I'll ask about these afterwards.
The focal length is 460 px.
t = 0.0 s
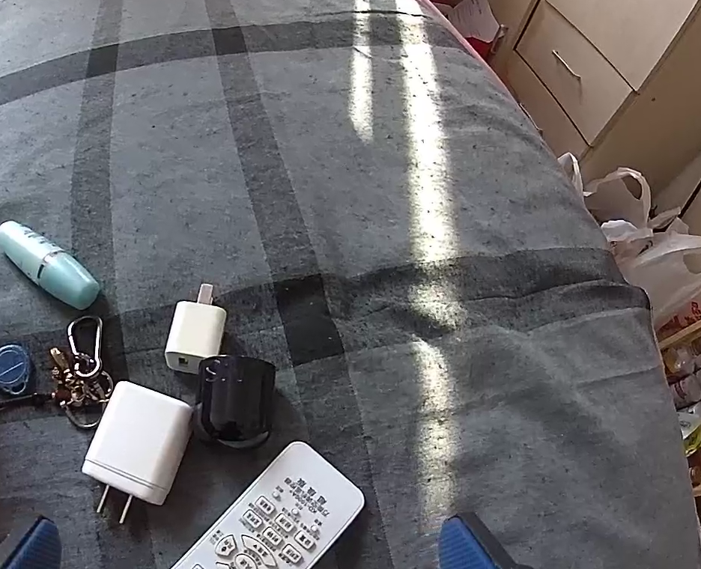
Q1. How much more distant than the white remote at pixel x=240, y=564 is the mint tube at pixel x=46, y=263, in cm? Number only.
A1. 5.0

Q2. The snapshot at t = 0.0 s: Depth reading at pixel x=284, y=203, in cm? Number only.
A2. 28.8

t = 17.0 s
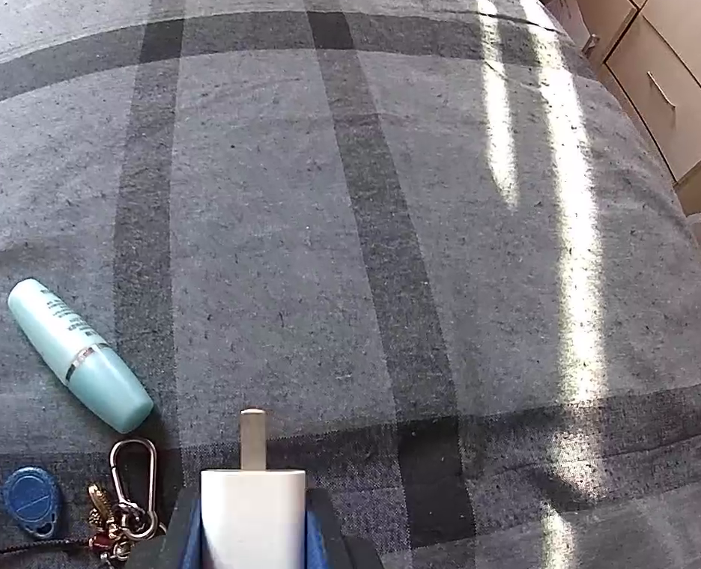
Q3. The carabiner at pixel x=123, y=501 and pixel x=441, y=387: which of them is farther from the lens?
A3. pixel x=441, y=387

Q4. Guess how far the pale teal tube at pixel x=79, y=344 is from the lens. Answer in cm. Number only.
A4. 16.1

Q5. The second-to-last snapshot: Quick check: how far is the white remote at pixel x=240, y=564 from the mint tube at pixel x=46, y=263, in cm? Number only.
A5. 19.4

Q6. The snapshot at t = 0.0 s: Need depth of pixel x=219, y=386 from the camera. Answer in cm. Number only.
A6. 19.6

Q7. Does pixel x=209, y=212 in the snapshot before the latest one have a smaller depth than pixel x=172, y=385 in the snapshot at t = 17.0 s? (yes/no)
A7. no

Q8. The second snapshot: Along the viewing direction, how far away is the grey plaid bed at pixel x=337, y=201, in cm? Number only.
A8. 22.9

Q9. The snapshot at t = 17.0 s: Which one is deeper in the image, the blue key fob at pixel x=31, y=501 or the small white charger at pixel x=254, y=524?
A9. blue key fob

